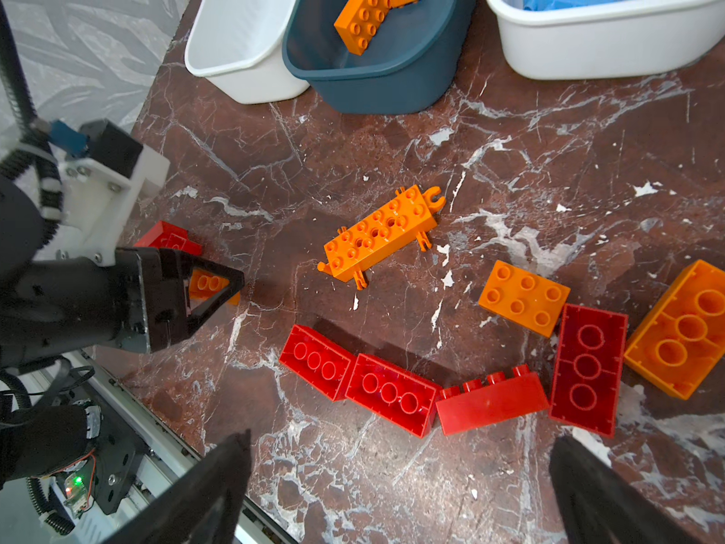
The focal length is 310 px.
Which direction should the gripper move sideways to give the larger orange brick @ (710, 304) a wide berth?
left
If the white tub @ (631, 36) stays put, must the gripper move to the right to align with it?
yep
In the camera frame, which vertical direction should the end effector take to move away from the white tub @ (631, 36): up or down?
down
